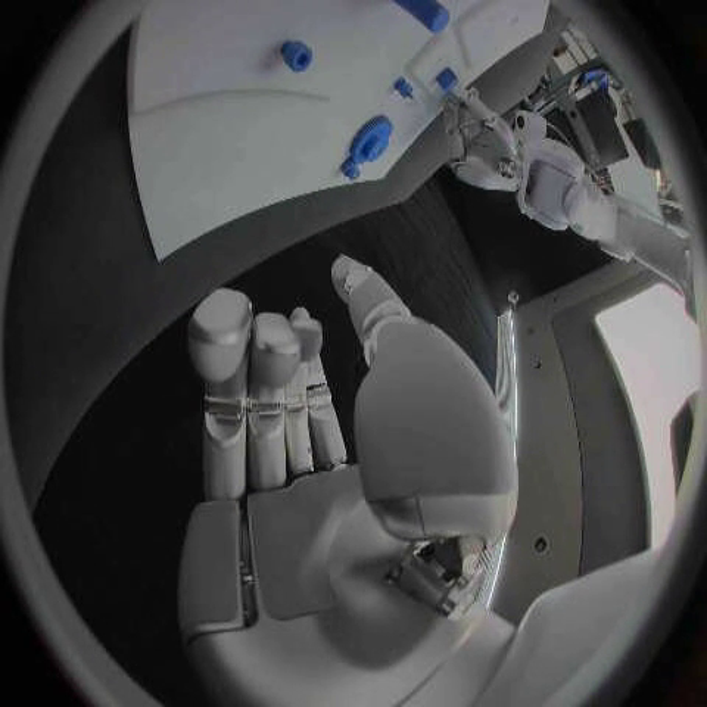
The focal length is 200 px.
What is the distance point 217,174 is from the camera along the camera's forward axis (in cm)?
10.4

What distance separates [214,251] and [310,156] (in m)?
0.14

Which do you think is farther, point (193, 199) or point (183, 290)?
point (183, 290)

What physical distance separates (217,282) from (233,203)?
0.13 meters

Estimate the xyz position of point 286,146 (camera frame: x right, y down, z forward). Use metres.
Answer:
(-0.053, -0.142, 0.130)

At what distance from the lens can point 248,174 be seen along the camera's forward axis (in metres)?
0.13

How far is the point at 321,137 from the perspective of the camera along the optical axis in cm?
14.6

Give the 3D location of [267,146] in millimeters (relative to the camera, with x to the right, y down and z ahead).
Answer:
(-64, -131, 116)

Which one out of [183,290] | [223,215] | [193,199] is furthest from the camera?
[183,290]

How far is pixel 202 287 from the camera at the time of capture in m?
0.22

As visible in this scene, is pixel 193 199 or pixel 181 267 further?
pixel 181 267

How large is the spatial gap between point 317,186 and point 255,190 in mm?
96

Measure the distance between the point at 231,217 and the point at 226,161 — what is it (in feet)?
0.20

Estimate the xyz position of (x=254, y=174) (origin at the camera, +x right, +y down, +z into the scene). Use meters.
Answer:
(-0.081, -0.123, 0.133)

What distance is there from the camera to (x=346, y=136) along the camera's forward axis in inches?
6.46

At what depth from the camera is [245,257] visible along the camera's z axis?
0.25m

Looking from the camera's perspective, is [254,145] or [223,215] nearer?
[254,145]

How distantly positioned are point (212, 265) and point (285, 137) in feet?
0.51

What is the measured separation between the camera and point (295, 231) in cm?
30.4

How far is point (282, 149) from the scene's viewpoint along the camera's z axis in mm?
130

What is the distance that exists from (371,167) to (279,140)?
208 millimetres

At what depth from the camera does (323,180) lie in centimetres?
21.5

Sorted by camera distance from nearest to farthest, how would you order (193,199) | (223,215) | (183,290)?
1. (193,199)
2. (223,215)
3. (183,290)
